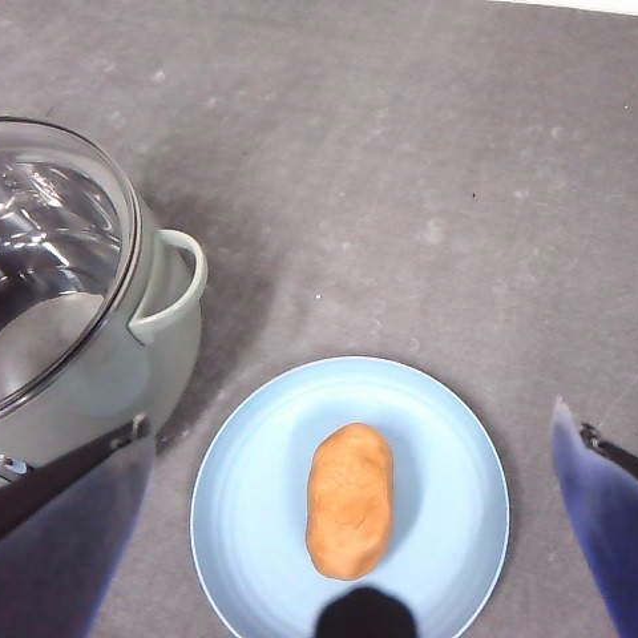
[request] vertically in the picture, does the potato go down or up to reach the lid?
[reply] Up
[request] quick one: does the plate at (441, 564) move right or left to get to the lid?
[reply] Left
[request] Across the image, toward the potato, which way does the lid need to go? Left or right?
[reply] Right
[request] Moving the plate at (441, 564) toward the lid: up or down, as seen in the picture?
[reply] Up
